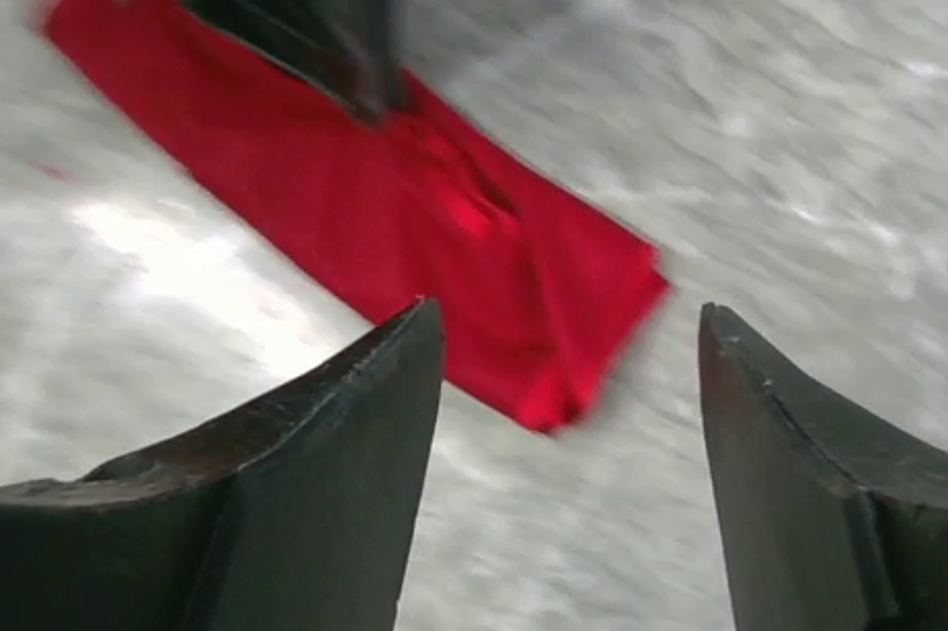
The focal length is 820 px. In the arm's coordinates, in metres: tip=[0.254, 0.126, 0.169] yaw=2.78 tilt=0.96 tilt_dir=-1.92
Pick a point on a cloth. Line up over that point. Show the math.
Cloth: pixel (402, 212)
Spot straight below the gripper: (597, 307)
Gap right in the picture ≈ -0.070 m
Gap up in the picture ≈ 0.035 m
Picture right, in the arm's axes = (cos(yaw), sin(yaw)) = (cos(2.78), sin(2.78)) = (-0.935, 0.354)
Picture up, in the arm's axes = (-sin(yaw), cos(yaw)) = (-0.354, -0.935)
Move = gap right × picture right + gap up × picture up = -0.070 × (-0.935, 0.354) + 0.035 × (-0.354, -0.935) = (0.053, -0.058) m
Goal = tip + move = (0.254, 0.126) + (0.053, -0.058) = (0.307, 0.068) m
Length of the move = √(0.053² + (-0.058)²) = 0.079 m
Lined up before the move (within 0.02 m)? 0.079 ≥ 0.02, so no
